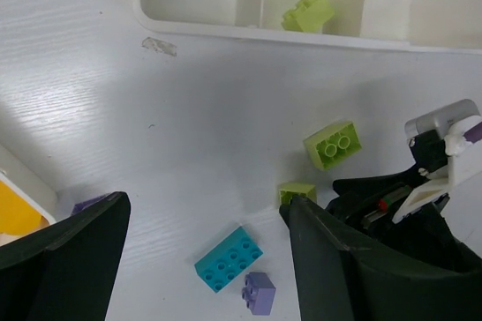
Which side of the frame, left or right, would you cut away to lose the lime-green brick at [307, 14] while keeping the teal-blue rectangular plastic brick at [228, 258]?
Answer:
right
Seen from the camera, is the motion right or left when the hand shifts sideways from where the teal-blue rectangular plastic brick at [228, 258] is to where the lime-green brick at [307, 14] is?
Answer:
right
